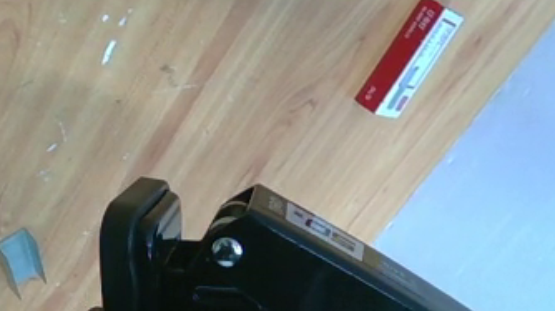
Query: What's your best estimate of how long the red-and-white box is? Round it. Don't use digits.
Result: seven centimetres
